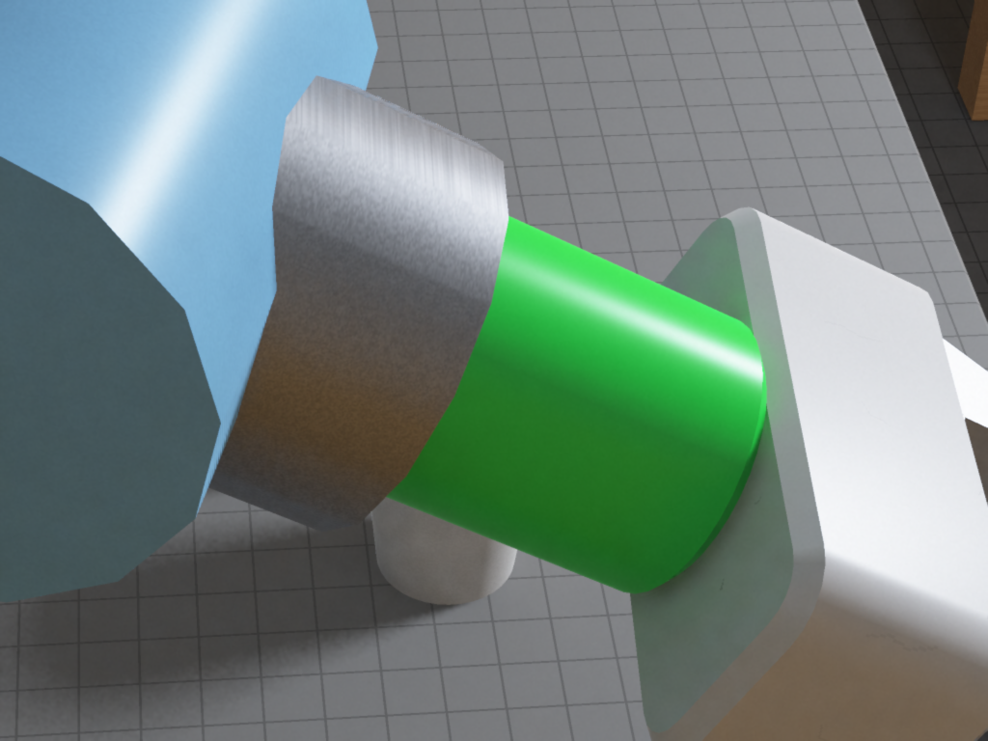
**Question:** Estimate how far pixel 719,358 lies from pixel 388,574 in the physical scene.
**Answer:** Approximately 46.0cm

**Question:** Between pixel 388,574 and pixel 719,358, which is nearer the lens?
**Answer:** Pixel 719,358

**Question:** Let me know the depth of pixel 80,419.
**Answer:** Approximately 39.0cm

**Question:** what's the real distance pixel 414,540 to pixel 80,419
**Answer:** Approximately 49.1cm

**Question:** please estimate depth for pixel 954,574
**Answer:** Approximately 44.5cm

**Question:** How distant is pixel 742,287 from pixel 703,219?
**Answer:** Approximately 58.9cm

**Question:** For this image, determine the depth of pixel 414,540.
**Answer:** Approximately 87.7cm

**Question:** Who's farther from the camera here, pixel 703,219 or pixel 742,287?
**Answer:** Pixel 703,219

